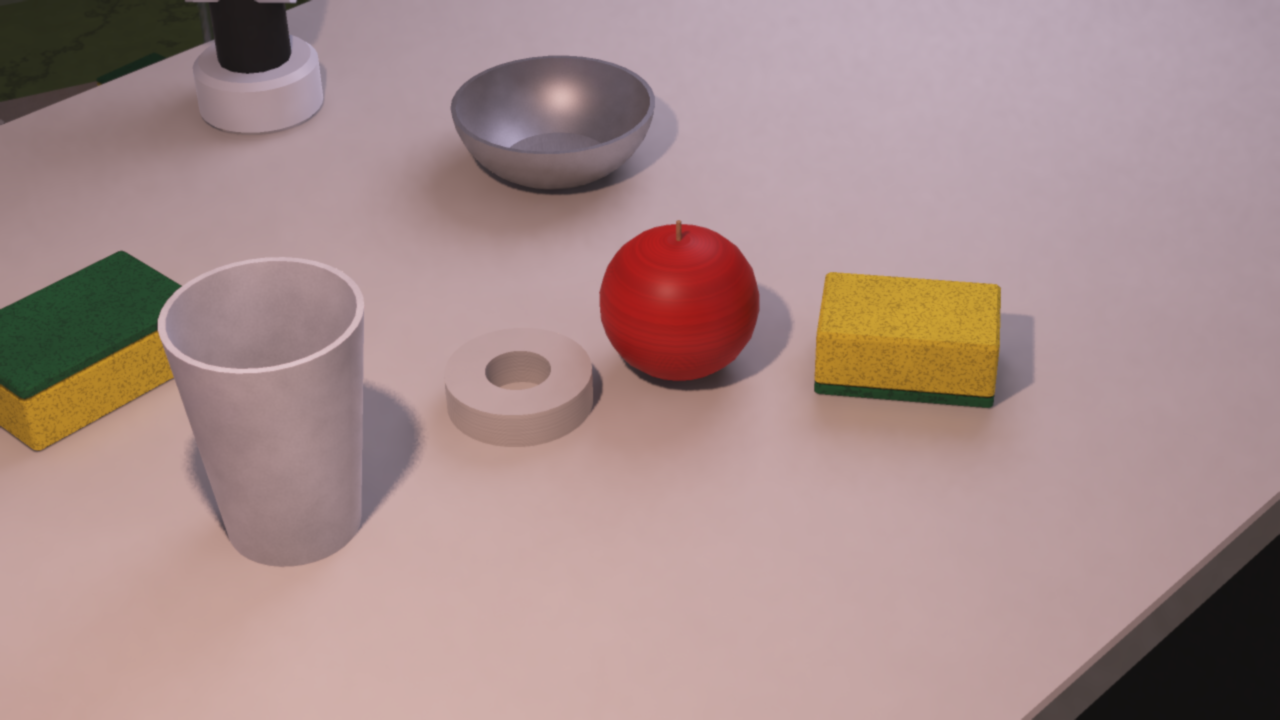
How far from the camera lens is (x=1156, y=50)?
4.082 feet

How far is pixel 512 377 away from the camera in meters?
0.969

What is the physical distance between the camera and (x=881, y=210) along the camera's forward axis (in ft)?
3.592

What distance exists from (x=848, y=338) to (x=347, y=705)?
0.299 m

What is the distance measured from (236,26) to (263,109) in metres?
0.051

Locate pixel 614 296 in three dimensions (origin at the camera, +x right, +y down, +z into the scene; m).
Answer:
(-0.012, -0.030, 0.938)

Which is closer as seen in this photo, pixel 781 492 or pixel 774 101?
pixel 781 492

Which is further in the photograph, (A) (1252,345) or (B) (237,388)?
(A) (1252,345)

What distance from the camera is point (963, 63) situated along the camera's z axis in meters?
1.235

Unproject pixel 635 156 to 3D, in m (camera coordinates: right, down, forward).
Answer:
(-0.003, -0.119, 1.148)

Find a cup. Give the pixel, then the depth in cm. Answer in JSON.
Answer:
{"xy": [275, 415], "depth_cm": 80.3}

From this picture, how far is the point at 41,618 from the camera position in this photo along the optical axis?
33.07 inches

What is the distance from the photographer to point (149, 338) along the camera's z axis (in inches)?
37.59

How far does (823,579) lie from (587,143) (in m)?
0.391

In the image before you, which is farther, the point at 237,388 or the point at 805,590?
the point at 805,590

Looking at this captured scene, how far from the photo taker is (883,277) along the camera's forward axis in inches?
38.37

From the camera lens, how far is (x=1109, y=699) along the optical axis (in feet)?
5.854

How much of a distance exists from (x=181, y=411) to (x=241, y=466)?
14.6 cm
